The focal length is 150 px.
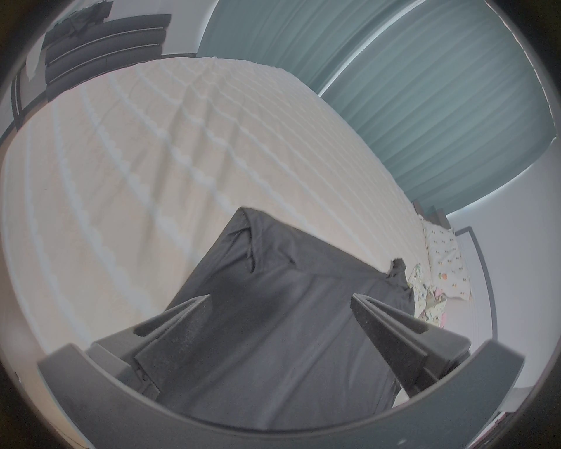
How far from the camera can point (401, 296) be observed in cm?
35.4

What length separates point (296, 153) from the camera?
1.112 feet

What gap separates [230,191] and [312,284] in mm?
182

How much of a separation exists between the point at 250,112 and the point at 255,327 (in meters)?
0.426

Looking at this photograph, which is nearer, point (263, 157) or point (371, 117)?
point (263, 157)

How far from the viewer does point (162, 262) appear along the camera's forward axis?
0.131 m

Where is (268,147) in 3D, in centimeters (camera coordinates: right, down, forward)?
(-2.5, -15.9, 29.2)

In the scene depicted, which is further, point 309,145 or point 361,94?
point 361,94

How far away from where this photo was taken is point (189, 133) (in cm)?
20.3

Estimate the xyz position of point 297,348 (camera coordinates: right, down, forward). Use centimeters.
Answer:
(2.2, 16.4, 16.4)

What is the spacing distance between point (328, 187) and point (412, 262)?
1.894 feet

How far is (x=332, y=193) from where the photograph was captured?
35.0 cm

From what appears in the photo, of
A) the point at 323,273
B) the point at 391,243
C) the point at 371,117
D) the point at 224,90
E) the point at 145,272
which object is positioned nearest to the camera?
the point at 145,272

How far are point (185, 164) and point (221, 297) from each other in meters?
0.180

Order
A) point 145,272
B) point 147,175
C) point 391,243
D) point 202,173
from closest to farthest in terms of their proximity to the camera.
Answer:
point 145,272 → point 147,175 → point 202,173 → point 391,243

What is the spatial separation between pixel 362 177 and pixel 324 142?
8.07 inches

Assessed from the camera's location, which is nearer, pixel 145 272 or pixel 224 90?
pixel 145 272

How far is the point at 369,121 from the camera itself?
1032 millimetres

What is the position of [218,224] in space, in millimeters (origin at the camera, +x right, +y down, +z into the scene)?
(-76, 0, 181)

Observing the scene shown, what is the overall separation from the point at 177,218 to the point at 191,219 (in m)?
0.016

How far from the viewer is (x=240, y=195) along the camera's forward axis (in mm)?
213

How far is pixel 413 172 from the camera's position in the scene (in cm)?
111.0

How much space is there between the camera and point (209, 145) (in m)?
0.216
